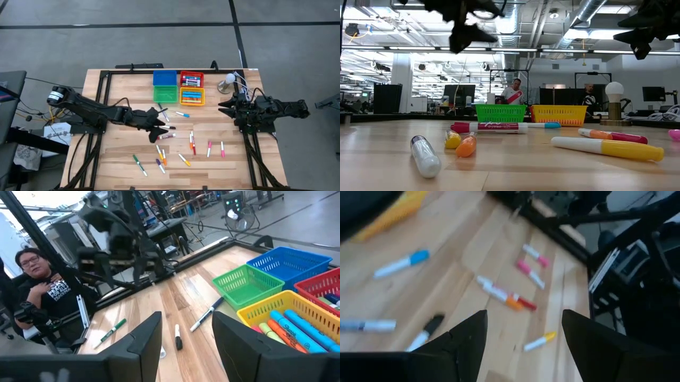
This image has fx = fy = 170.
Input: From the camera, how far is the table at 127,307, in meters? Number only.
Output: 0.70
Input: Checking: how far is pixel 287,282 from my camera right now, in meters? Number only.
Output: 0.36
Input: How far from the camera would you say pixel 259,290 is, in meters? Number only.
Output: 0.45
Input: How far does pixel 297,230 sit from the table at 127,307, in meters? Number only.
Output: 2.88
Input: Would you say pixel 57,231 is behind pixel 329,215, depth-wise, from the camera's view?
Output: yes
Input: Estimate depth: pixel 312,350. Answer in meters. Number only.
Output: 0.25
